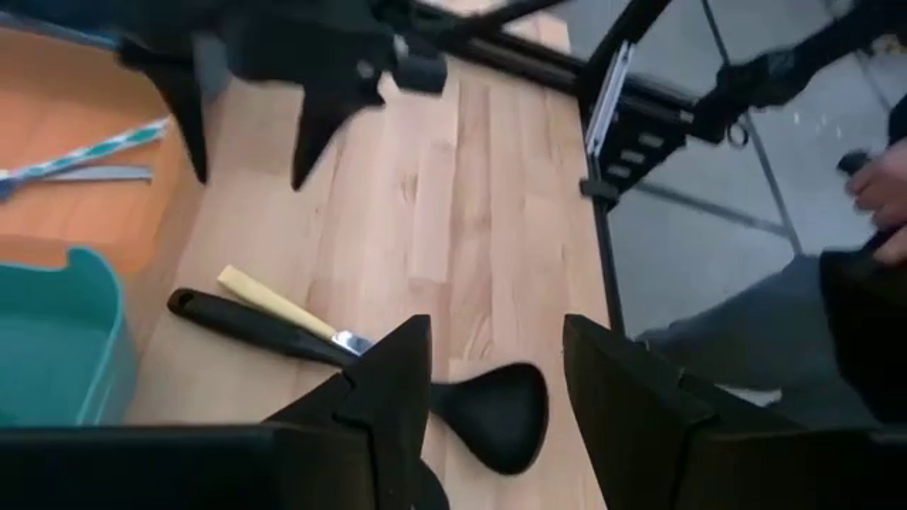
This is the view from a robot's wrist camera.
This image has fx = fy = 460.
Sliding the yellow handle straight sideways in the image until it meets the black ladle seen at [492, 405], which direction would it travel: right or left?
Answer: right
If you kept only the pixel columns with index above width / 2, would the yellow handle still be visible?
Answer: no
